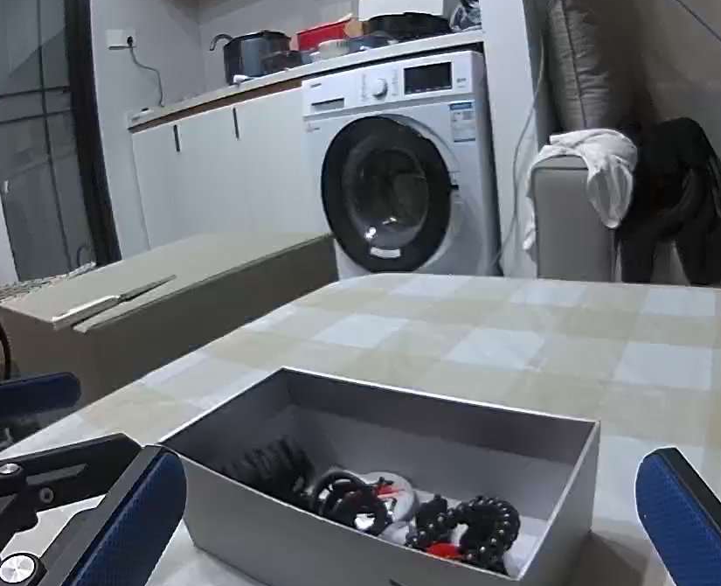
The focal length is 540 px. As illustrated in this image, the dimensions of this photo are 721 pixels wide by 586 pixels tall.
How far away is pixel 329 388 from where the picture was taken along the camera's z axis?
0.962 feet

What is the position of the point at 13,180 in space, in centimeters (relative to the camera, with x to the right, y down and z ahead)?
(-151.9, -47.8, 195.3)

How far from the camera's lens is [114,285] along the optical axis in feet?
2.248

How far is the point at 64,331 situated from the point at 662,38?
1.826 m

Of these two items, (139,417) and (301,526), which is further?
(139,417)

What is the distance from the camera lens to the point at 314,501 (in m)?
0.219

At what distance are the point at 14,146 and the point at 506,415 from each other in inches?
95.13

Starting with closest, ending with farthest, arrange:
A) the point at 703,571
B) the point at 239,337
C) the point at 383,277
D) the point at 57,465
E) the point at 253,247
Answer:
the point at 703,571 → the point at 57,465 → the point at 239,337 → the point at 383,277 → the point at 253,247

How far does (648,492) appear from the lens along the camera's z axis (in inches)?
3.78

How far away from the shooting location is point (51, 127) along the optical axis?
2.049 metres

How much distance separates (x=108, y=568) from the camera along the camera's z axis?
76 mm

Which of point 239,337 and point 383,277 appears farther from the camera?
point 383,277

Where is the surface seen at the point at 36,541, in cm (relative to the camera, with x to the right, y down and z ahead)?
(-20.1, 14.8, 25.9)

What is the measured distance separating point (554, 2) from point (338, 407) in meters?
1.375

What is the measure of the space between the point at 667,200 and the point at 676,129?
9.85 inches

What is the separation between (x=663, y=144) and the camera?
1.166 metres

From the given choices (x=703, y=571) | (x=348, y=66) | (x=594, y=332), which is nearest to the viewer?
(x=703, y=571)

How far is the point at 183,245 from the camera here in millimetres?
925

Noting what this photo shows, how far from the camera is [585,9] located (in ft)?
4.049

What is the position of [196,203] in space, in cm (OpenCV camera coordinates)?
(-71.3, -38.2, 223.1)

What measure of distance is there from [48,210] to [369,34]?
1.587 meters

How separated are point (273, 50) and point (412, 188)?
87.9 cm

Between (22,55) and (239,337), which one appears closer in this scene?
(239,337)
